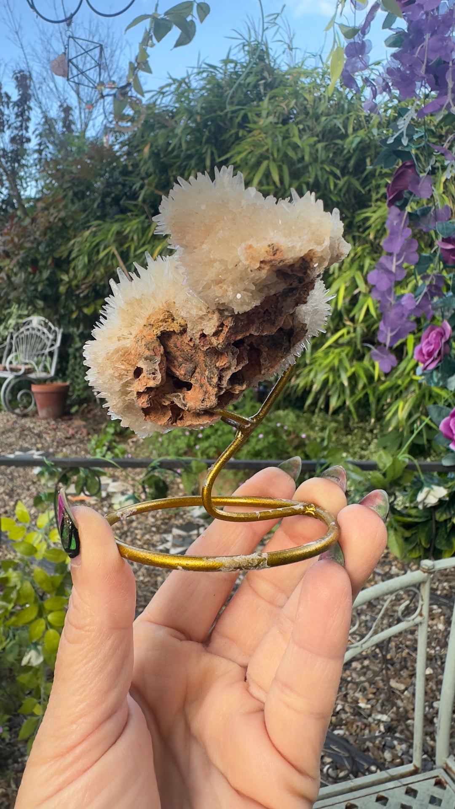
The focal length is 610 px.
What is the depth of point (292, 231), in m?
0.275
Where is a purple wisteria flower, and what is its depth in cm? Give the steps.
Location: (385, 285)
Opposite edges: (389, 369), (398, 209)
Apparent size = √((398 - 389)² + (369 - 209)²) = 160 px
Physical size ≈ 16.0 cm
Depth = focal length · physical size / apparent size = 610 · 16.0 / 160 = 61.0 cm
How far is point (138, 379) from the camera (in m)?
0.320
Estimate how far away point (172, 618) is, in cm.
42.3
